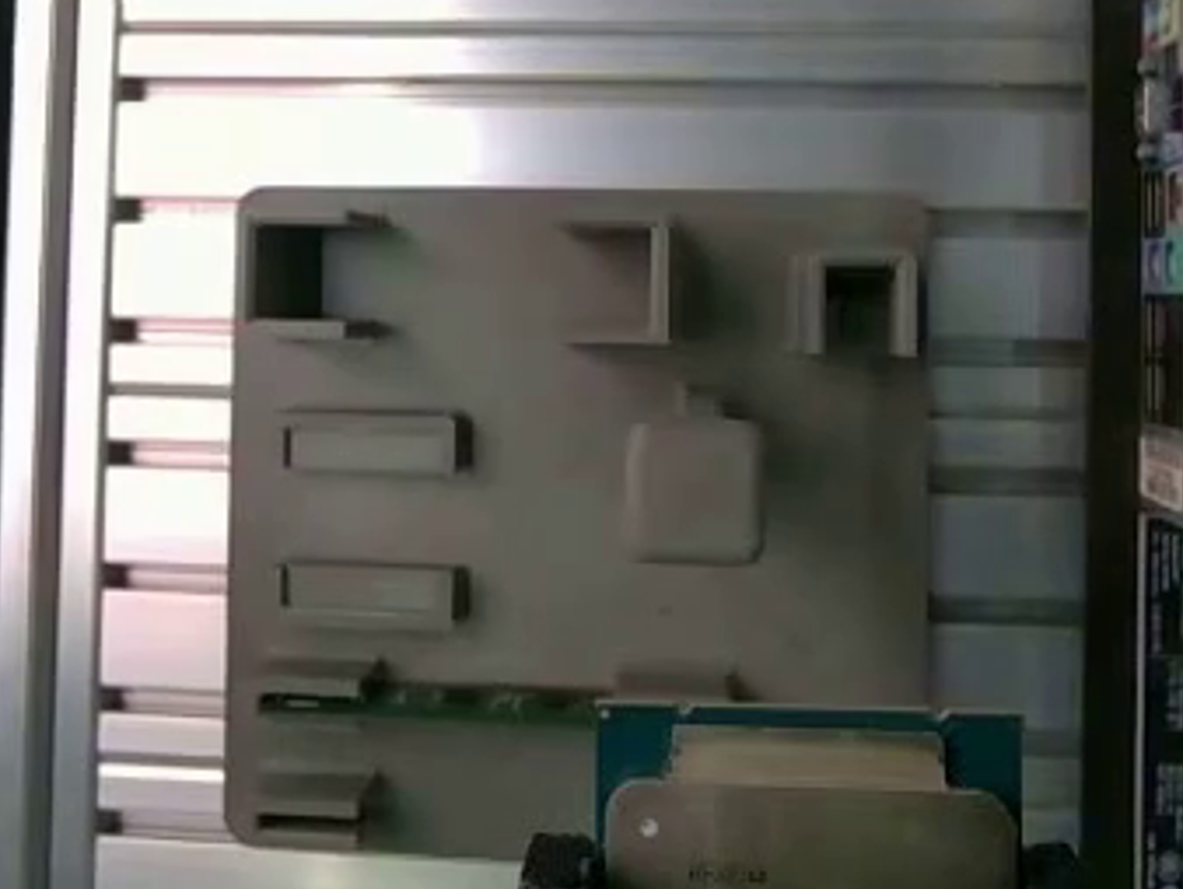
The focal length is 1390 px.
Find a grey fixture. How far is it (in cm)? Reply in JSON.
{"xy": [589, 474], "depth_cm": 42.8}
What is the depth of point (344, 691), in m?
0.409
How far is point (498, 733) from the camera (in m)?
0.427
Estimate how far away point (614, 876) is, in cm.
12.9
